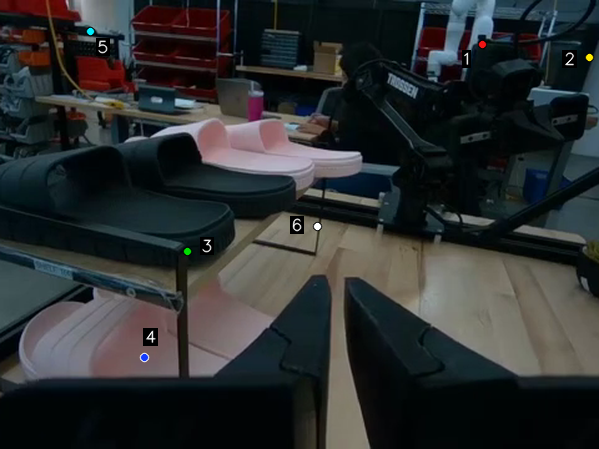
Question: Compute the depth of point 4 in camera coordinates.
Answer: Approximately 39.5 cm

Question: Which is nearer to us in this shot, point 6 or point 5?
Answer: Point 6

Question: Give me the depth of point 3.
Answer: Approximately 26.6 cm

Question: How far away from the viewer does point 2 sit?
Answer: Approximately 479.7 cm

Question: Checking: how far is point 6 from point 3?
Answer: Approximately 53.3 cm

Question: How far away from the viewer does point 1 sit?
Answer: Approximately 59.7 cm

